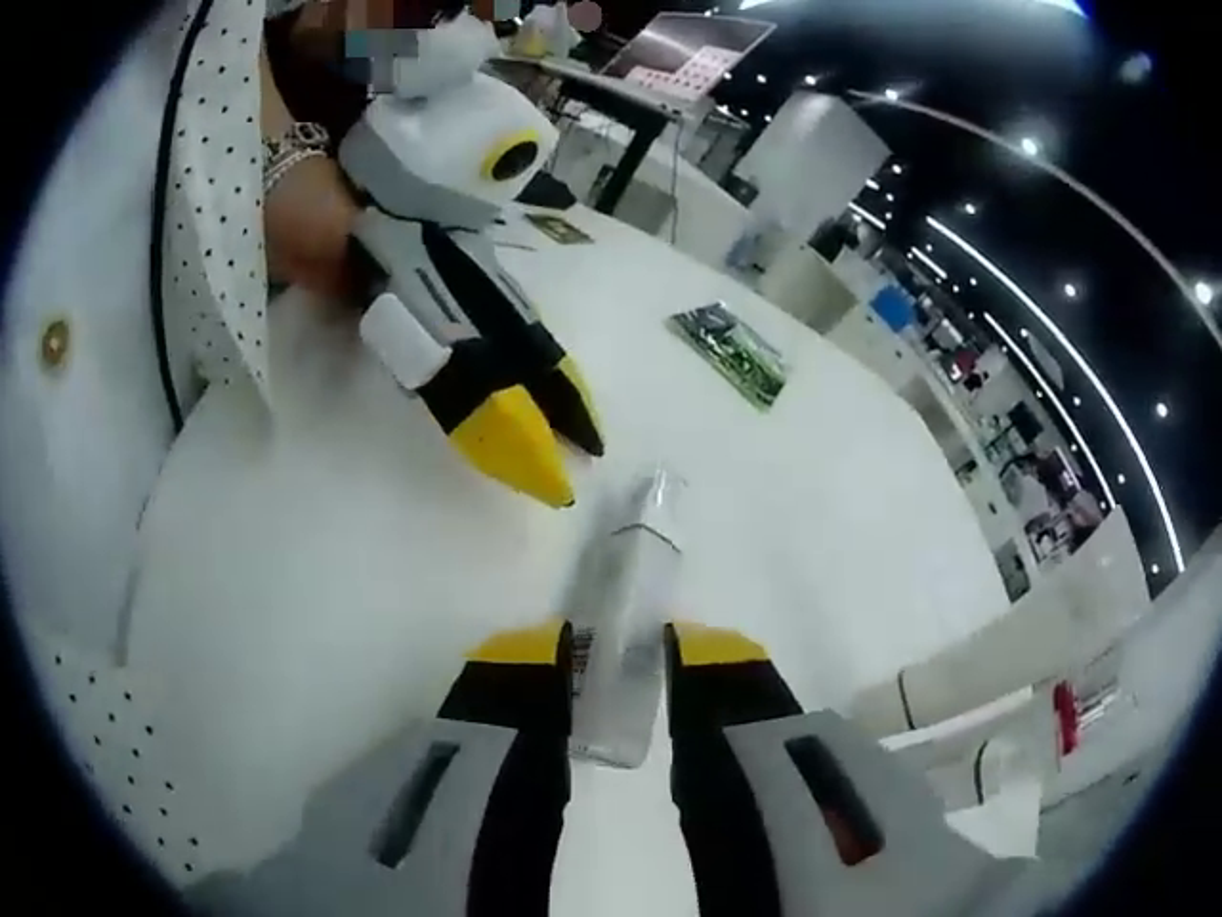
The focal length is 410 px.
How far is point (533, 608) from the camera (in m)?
0.157
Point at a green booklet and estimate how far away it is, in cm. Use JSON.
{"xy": [728, 354], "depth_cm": 38.8}
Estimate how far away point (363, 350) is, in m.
0.186
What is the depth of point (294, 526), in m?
0.120
